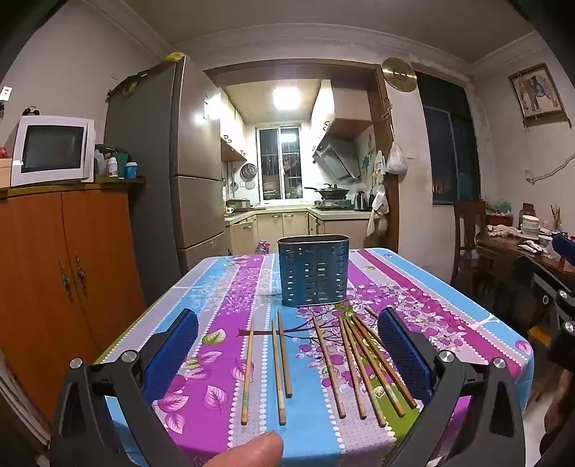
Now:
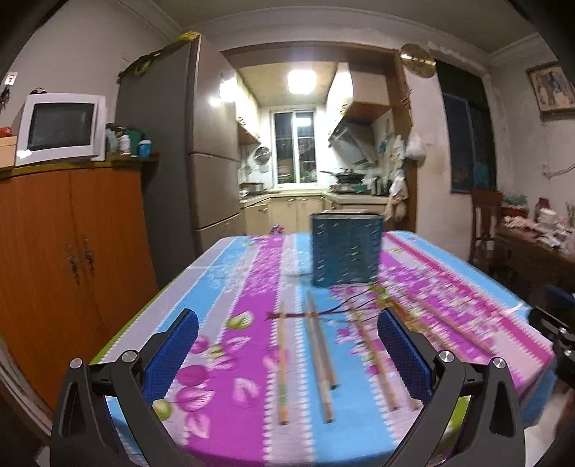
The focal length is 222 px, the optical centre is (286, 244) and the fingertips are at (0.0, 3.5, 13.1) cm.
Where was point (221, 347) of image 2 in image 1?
[197, 360]
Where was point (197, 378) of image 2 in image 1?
[176, 385]
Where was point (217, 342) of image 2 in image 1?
[194, 355]
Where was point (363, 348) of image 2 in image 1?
[321, 363]
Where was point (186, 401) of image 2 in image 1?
[166, 404]
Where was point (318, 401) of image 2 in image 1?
[276, 407]
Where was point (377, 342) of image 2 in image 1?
[336, 357]
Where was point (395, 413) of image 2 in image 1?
[343, 421]
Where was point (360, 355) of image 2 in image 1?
[318, 368]
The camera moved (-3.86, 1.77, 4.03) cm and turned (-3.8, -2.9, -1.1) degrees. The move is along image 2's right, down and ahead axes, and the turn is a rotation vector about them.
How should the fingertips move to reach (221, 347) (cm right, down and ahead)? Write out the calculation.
Match in image 1: (197, 360)
Lens distortion: too large to triangulate
Depth: about 27.3 cm
Right of the camera: about -8.9 cm
Down from the camera: about 14.2 cm
Offset = (right, down, depth) - fingertips = (-8.9, 14.2, 27.3) - (0.0, 3.5, 13.1) = (-8.9, 10.7, 14.2) cm
Would closing now pinch that exact spot? no
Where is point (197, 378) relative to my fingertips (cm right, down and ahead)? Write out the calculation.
Match in image 1: (176, 385)
Lens distortion: too large to triangulate
Depth: about 21.5 cm
Right of the camera: about -10.7 cm
Down from the camera: about 16.0 cm
Offset = (right, down, depth) - fingertips = (-10.7, 16.0, 21.5) - (0.0, 3.5, 13.1) = (-10.7, 12.5, 8.4) cm
Would closing now pinch that exact spot? no
